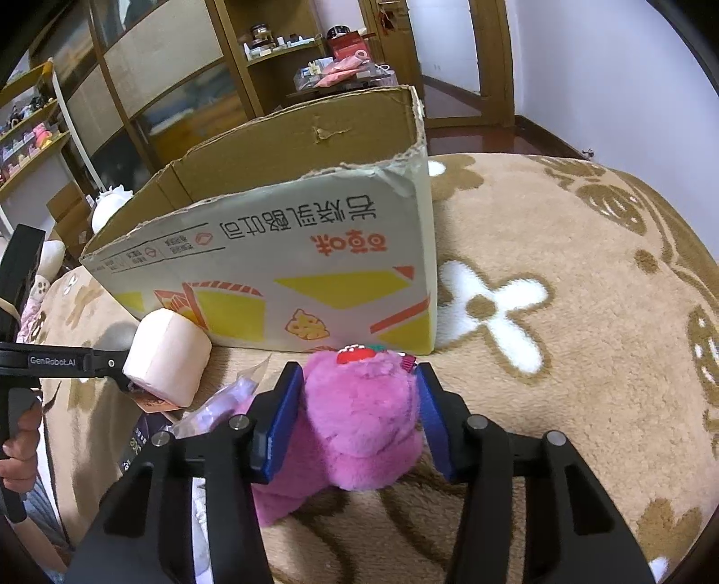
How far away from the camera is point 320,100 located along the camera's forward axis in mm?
166

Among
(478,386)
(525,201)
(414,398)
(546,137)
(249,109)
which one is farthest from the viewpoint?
(546,137)

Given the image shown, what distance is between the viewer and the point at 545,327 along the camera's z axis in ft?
0.432

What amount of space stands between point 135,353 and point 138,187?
6.071 ft

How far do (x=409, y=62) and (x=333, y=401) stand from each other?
6.093 ft

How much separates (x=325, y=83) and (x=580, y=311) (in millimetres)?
1043

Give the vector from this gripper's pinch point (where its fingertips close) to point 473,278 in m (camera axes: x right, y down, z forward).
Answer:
(0.074, -0.050, 0.041)

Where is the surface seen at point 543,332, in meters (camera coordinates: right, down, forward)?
(0.104, 0.019, 0.130)

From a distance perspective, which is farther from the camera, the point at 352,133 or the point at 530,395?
the point at 352,133

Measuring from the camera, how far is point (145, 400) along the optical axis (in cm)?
13.6

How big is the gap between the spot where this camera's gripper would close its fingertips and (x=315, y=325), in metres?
0.033

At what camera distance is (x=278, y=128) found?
0.184 metres

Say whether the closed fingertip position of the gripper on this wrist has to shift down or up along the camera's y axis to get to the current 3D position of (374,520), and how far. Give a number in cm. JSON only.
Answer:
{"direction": "down", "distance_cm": 6.4}

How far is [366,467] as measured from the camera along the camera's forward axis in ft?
0.311

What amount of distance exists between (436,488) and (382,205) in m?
0.117

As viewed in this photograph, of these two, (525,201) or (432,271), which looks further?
(525,201)

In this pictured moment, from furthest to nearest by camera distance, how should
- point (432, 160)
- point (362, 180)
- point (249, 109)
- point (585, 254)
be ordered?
1. point (249, 109)
2. point (432, 160)
3. point (585, 254)
4. point (362, 180)

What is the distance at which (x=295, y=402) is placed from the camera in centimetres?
9.5

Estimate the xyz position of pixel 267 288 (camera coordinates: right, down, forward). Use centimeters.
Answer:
(-3.9, -0.4, 11.6)

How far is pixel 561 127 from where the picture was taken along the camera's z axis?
102.9 cm

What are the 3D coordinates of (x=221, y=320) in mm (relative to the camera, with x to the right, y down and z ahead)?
(-79, 13, 147)

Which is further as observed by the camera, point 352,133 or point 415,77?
point 415,77

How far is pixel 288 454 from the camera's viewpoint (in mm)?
94

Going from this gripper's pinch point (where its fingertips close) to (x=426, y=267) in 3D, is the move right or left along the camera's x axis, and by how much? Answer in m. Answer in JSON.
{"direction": "right", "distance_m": 0.023}

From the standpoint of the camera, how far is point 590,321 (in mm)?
122

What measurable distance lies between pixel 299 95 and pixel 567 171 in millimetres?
1048

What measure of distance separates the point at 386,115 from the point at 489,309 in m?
0.150
